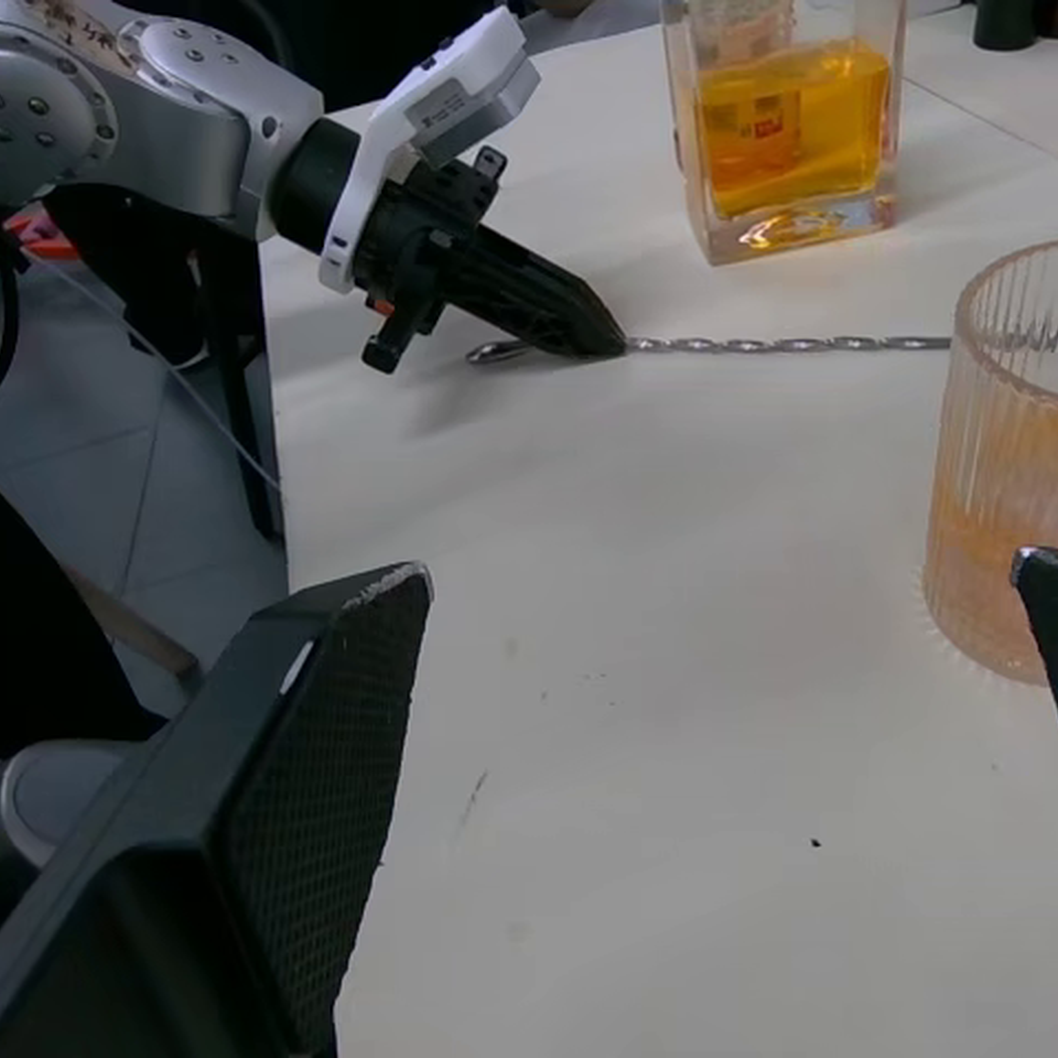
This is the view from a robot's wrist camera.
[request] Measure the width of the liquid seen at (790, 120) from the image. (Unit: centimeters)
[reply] 7.9 cm
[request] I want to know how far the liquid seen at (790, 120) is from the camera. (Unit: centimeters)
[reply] Roughly 36.1 cm from the viewpoint.
